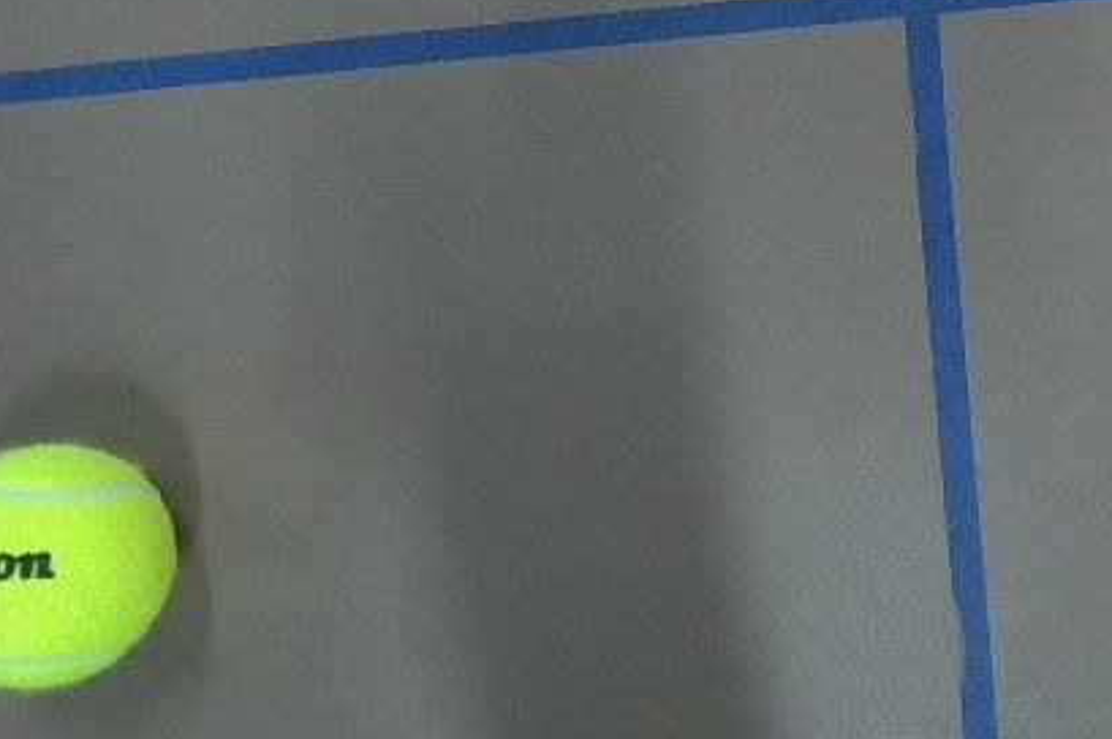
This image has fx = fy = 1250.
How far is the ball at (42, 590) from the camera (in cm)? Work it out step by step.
True span ≈ 6.6 cm
Opposite edges: (42, 446), (42, 688)
Span in the image = 688 − 446 = 242 px
Depth = focal length × true span / span in the image = 1250 × 6.6 / 242 = 34.1 cm
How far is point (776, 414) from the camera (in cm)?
38.4
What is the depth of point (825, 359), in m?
0.383
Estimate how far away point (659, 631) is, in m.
0.387
